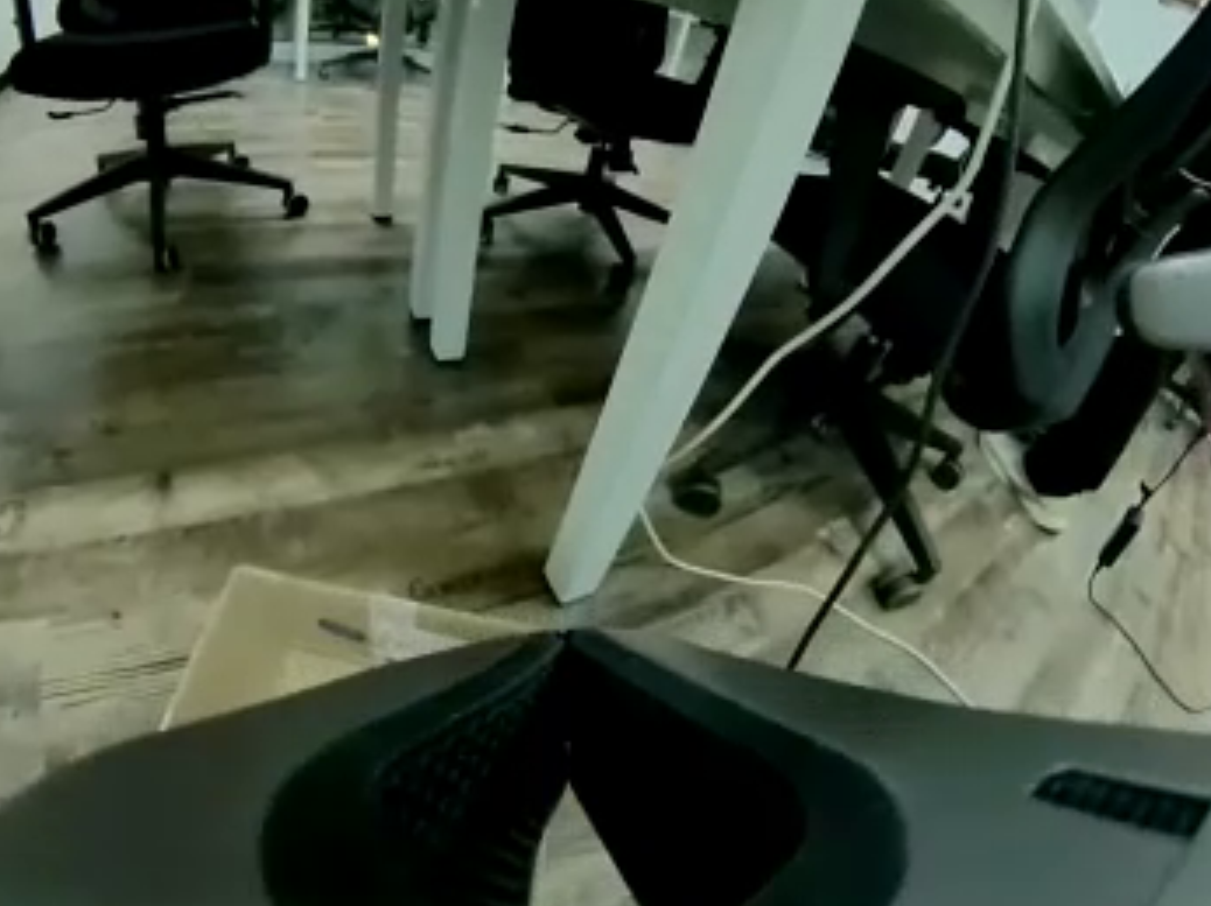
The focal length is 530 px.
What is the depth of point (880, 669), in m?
0.608
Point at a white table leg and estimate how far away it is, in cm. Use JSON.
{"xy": [701, 201], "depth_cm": 33.0}
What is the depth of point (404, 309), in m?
1.017
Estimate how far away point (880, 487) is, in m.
0.748
